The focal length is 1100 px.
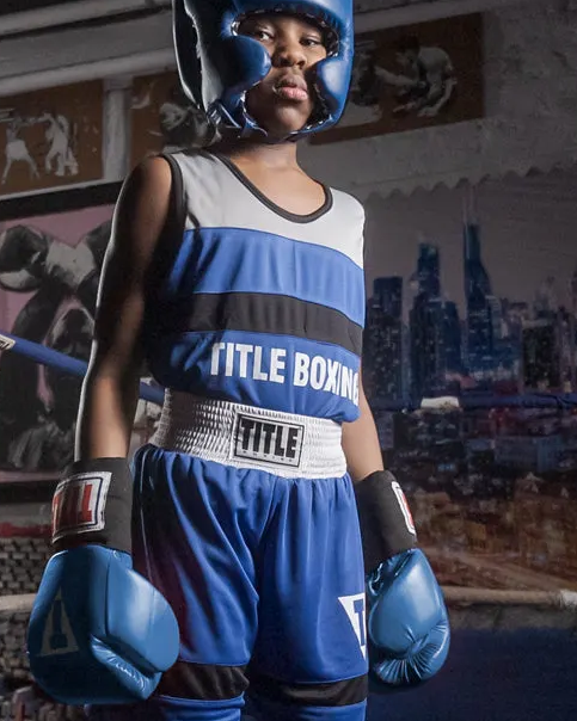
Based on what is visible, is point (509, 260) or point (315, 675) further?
point (509, 260)

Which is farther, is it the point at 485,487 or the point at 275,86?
the point at 485,487

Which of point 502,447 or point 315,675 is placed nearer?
point 315,675

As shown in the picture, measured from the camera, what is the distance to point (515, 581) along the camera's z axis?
374 cm

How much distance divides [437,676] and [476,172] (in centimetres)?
189

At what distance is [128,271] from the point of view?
4.54ft

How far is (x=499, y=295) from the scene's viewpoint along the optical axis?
401 cm

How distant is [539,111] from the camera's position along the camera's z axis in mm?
4246

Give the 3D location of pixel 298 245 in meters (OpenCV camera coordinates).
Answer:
(0.01, -0.14, 1.42)

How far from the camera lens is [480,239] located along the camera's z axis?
4.13 metres

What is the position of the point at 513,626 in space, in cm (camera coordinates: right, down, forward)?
(74, 87, 353)

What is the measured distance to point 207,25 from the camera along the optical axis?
56.9 inches

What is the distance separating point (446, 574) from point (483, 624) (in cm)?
34

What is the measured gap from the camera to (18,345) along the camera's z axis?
93.4 inches

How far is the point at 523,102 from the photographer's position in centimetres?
428

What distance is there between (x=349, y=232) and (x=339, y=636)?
54 centimetres

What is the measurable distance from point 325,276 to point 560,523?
8.37 ft

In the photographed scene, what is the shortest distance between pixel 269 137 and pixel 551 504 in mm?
2562

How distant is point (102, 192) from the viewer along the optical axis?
16.3 ft

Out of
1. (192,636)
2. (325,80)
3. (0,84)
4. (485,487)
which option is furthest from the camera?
(0,84)

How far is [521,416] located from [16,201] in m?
2.55

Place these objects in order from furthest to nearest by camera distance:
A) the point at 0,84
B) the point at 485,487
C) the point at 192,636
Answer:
the point at 0,84
the point at 485,487
the point at 192,636

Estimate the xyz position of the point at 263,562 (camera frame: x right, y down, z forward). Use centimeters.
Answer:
(-3, 24, 131)
